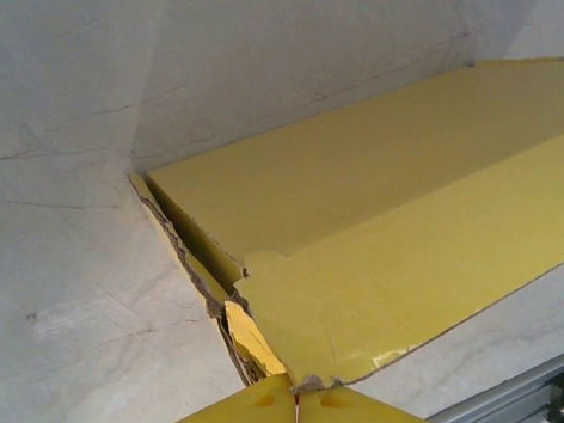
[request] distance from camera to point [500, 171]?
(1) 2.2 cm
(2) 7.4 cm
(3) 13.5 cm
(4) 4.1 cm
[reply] 3
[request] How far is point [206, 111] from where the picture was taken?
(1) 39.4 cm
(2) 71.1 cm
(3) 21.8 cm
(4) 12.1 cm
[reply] 3
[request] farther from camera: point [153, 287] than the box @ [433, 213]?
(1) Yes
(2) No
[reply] 1
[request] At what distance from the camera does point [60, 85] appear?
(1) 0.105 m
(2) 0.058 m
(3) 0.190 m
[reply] 3
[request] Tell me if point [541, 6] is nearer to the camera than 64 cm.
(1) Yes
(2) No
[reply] 1
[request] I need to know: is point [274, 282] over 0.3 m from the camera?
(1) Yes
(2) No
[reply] 2
